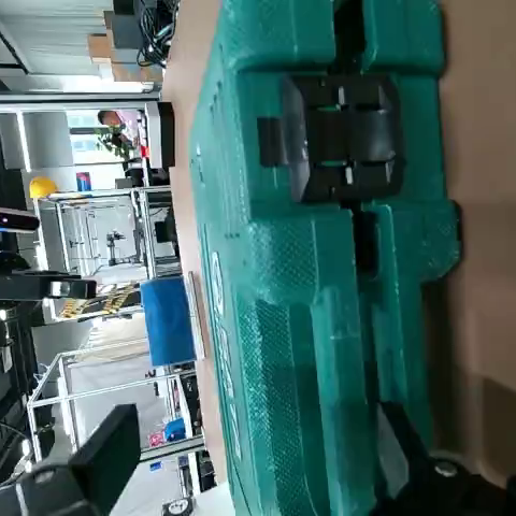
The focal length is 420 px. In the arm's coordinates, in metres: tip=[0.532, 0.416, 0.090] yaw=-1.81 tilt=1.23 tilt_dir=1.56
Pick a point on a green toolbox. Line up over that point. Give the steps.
Green toolbox: at (327, 217)
Spot straight below the gripper: (450, 360)
Offset right in the picture ≈ -0.005 m
Offset up in the picture ≈ 0.069 m
Picture right, in the arm's axes = (cos(yaw), sin(yaw)) = (cos(-1.81), sin(-1.81)) = (-0.237, -0.972)
Picture up, in the arm's axes = (-sin(yaw), cos(yaw)) = (0.972, -0.237)
Move = offset right * picture right + offset up * picture up = -0.005 * (-0.237, -0.972) + 0.069 * (0.972, -0.237) = (0.068, -0.011) m
Goal = tip + move = (0.532, 0.416) + (0.068, -0.011) = (0.600, 0.405) m
Distance to move = sqrt(0.068^2 + (-0.011)^2) = 0.069 m
Lined up to begin with (within 0.02 m)? 0.069 >= 0.02, so no
